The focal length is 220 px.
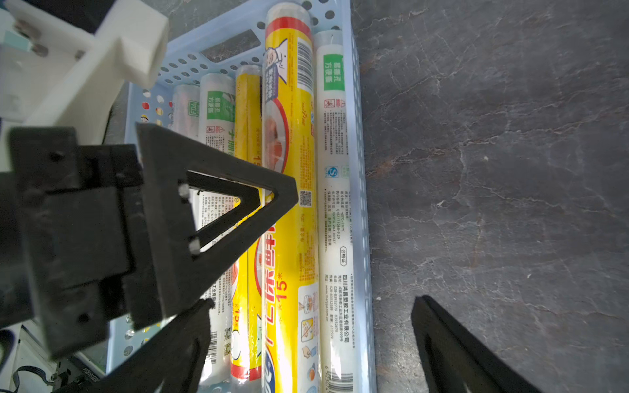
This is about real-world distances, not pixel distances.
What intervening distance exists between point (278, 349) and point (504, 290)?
0.170m

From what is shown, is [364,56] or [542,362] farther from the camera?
[364,56]

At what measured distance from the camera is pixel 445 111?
194 millimetres

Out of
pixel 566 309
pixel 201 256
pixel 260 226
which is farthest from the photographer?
pixel 566 309

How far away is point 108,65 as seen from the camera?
101mm

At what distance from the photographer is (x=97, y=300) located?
0.069 meters

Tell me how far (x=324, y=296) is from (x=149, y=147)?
145 mm

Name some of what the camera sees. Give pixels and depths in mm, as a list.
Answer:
- white green-print roll (334, 177): 177 mm

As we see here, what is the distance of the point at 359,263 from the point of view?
133 millimetres

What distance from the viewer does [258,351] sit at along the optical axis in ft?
0.675

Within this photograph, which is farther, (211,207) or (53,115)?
(211,207)

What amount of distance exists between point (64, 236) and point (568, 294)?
0.272 meters

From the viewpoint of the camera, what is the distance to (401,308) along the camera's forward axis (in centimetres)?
19.1

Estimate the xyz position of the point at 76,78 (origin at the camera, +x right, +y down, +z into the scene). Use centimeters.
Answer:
(-9.4, -4.2, 8.8)

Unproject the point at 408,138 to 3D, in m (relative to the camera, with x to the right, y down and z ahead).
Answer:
(0.091, -0.045, 0.204)

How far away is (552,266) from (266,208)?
8.05 inches

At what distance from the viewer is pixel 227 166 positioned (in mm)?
109

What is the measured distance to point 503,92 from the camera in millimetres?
179
